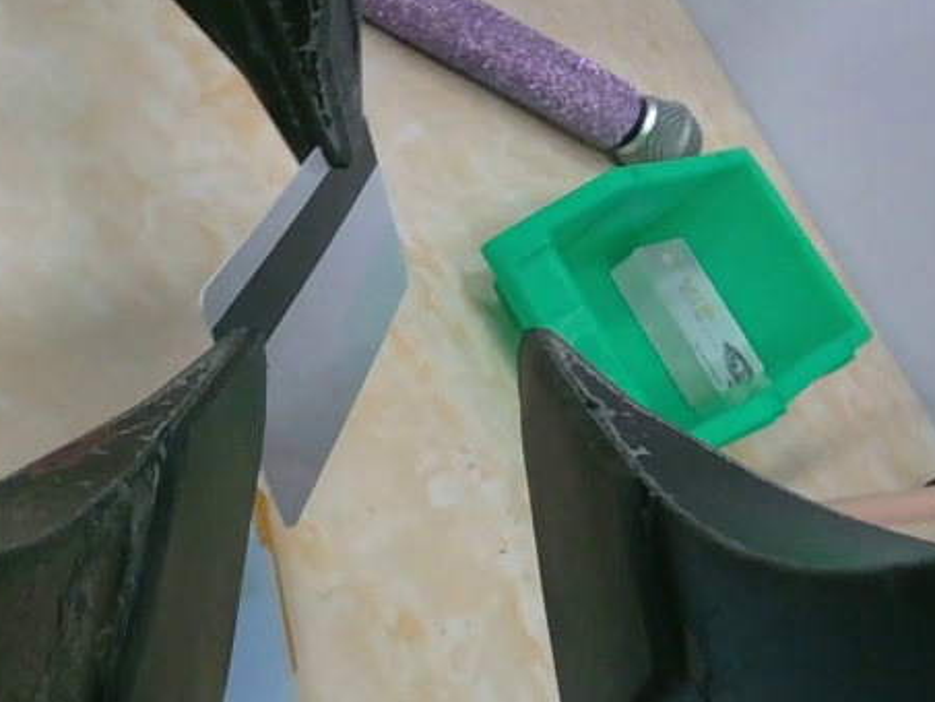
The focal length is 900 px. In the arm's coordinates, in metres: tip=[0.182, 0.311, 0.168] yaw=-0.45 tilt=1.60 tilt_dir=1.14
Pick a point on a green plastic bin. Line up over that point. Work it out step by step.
Green plastic bin: at (630, 203)
Spot straight below the gripper: (278, 445)
Gap right in the picture ~ 0.190 m
Gap up in the picture ~ 0.203 m
Picture right, in the arm's axes = (cos(yaw), sin(yaw)) = (cos(-0.45), sin(-0.45)) = (0.900, -0.435)
Picture up, in the arm's axes = (-sin(yaw), cos(yaw)) = (0.435, 0.900)
Move = gap right * picture right + gap up * picture up = 0.190 * (0.900, -0.435) + 0.203 * (0.435, 0.900) = (0.259, 0.100) m
Target = tip + move = (0.182, 0.311) + (0.259, 0.100) = (0.441, 0.411) m
Length of the move = sqrt(0.259**2 + 0.100**2) = 0.278 m
Lined up to begin with (within 0.02 m)? 0.278 >= 0.02, so no
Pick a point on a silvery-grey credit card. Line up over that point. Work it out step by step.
Silvery-grey credit card: at (308, 285)
Spot straight below the gripper: (278, 445)
Gap right in the picture ~ -0.006 m (as if seen from straight overhead; perspective puts the point's pixel right of the landing spot)
Gap up in the picture ~ 0.024 m
Picture right, in the arm's axes = (cos(yaw), sin(yaw)) = (cos(-0.45), sin(-0.45)) = (0.900, -0.435)
Picture up, in the arm's axes = (-sin(yaw), cos(yaw)) = (0.435, 0.900)
Move = gap right * picture right + gap up * picture up = -0.006 * (0.900, -0.435) + 0.024 * (0.435, 0.900) = (0.005, 0.024) m
Target = tip + move = (0.182, 0.311) + (0.005, 0.024) = (0.187, 0.335) m
Length of the move = sqrt(0.005**2 + 0.024**2) = 0.025 m
Lined up to begin with (within 0.02 m)? 0.025 >= 0.02, so no
